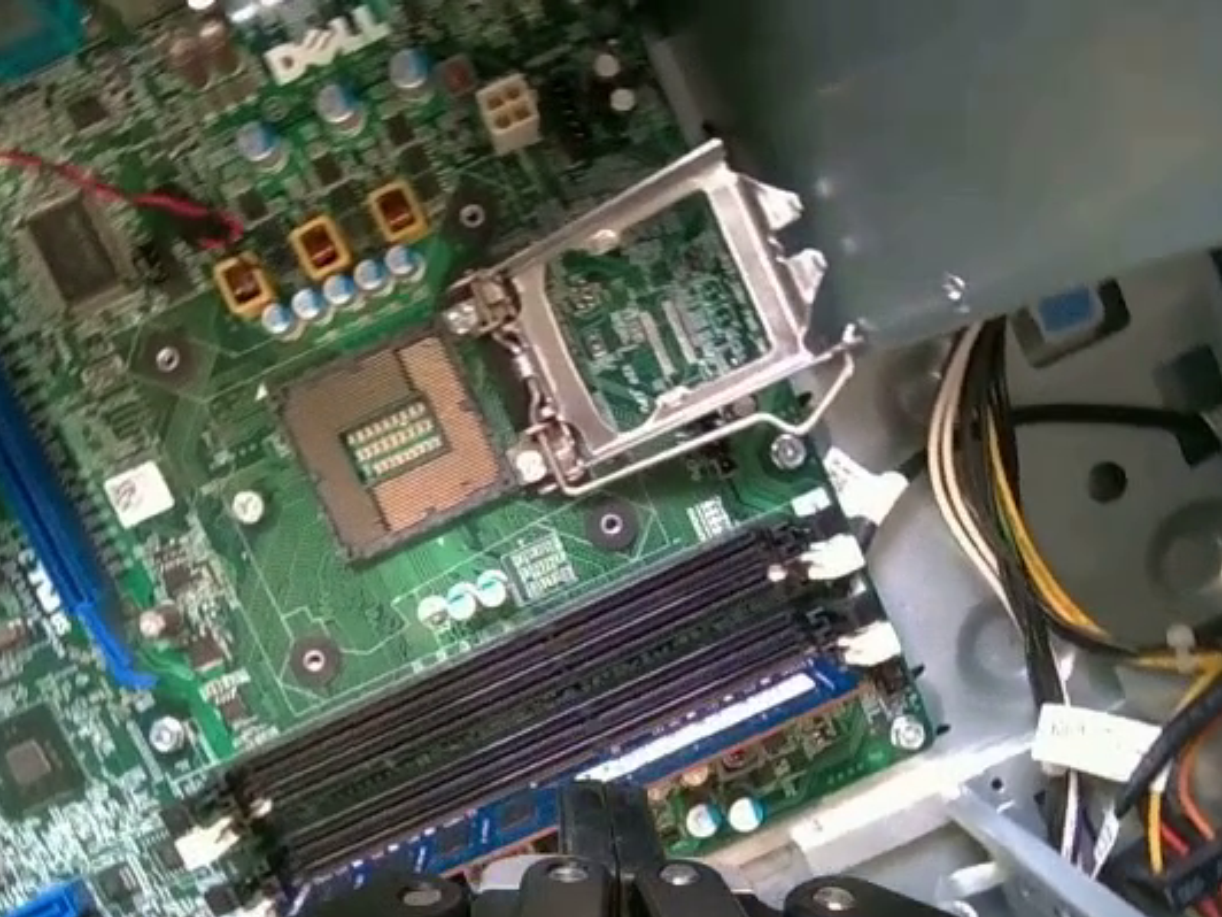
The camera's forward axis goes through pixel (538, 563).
Write the position of the small white connector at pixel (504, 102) relative to the camera as x, y, z, in centimeters, using the axes x right, y down, z forward. Answer: (-0.7, -9.4, 18.5)
